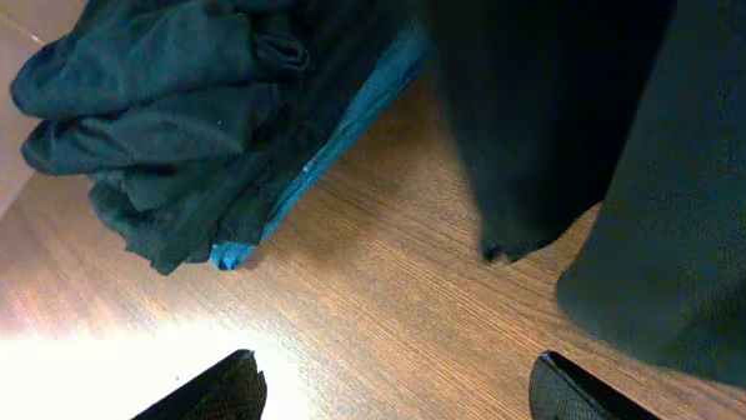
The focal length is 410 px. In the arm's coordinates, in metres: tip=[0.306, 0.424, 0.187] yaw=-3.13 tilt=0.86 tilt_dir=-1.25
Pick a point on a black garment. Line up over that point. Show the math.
Black garment: at (190, 93)
Going straight down, the gripper lands at: (494, 380)
Offset right in the image ≈ -0.154 m
Offset up in the image ≈ 0.164 m
Image right, in the arm's axes = (cos(yaw), sin(yaw)) = (cos(-3.13), sin(-3.13)) = (-1.000, -0.012)
Image up, in the arm's axes = (-sin(yaw), cos(yaw)) = (0.012, -1.000)
Move = offset right × image right + offset up × image up = -0.154 × (-1.000, -0.012) + 0.164 × (0.012, -1.000) = (0.156, -0.162) m
New position = tip + move = (0.306, 0.424) + (0.156, -0.162) = (0.462, 0.262) m
Length of the move = √(0.156² + (-0.162)²) = 0.225 m
Lined up already (within 0.02 m)? 0.225 ≥ 0.02, so no
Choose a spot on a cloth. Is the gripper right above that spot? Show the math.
Cloth: at (401, 60)
Going straight down, the gripper lands at: (494, 380)
Offset right in the image ≈ -0.054 m
Offset up in the image ≈ 0.259 m
Image right, in the arm's axes = (cos(yaw), sin(yaw)) = (cos(-3.13), sin(-3.13)) = (-1.000, -0.012)
Image up, in the arm's axes = (-sin(yaw), cos(yaw)) = (0.012, -1.000)
Move = offset right × image right + offset up × image up = -0.054 × (-1.000, -0.012) + 0.259 × (0.012, -1.000) = (0.057, -0.258) m
New position = tip + move = (0.306, 0.424) + (0.057, -0.258) = (0.363, 0.166) m
Length of the move = √(0.057² + (-0.258)²) = 0.264 m
Lined up (within 0.02 m)? 0.264 ≥ 0.02, so no
